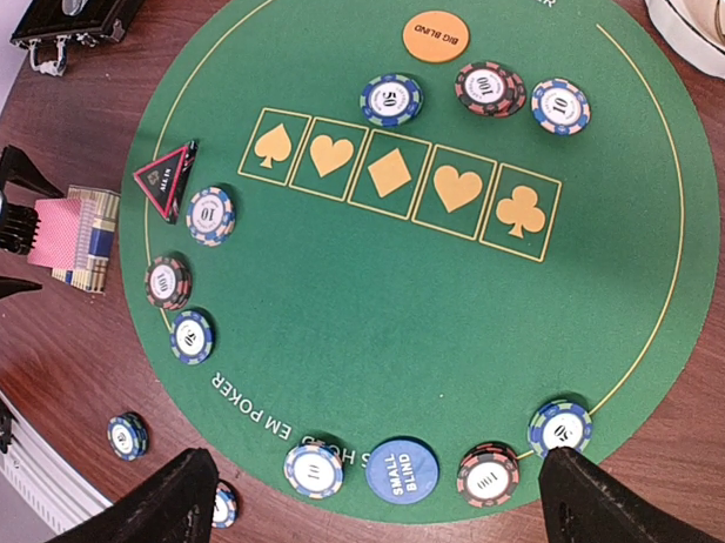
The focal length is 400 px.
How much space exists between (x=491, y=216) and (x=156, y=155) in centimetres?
27.7

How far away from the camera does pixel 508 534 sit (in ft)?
0.742

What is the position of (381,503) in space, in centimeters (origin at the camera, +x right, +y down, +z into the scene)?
(1.2, 16.1, 24.5)

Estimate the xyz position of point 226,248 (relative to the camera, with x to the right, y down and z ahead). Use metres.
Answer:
(-0.100, -0.017, 0.283)

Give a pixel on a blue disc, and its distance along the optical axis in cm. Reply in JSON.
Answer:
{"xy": [403, 470], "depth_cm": 24.0}

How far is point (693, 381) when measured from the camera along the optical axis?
0.205 metres

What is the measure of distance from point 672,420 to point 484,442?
0.141 metres

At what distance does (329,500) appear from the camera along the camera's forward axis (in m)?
0.253

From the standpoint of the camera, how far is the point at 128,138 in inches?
12.59

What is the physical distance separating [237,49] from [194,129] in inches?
3.15

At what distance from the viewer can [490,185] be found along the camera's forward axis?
24.6 centimetres

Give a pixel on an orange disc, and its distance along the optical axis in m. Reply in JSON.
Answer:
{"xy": [435, 38], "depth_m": 0.258}

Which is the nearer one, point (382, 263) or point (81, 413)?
point (382, 263)

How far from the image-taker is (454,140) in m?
0.253

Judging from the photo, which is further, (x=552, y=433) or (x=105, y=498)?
(x=105, y=498)

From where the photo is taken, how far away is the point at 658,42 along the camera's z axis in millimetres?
222

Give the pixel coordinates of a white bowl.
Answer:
[696,21]

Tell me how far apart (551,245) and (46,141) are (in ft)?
1.751

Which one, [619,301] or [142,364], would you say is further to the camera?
[142,364]

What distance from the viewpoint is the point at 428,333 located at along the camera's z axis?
0.814ft
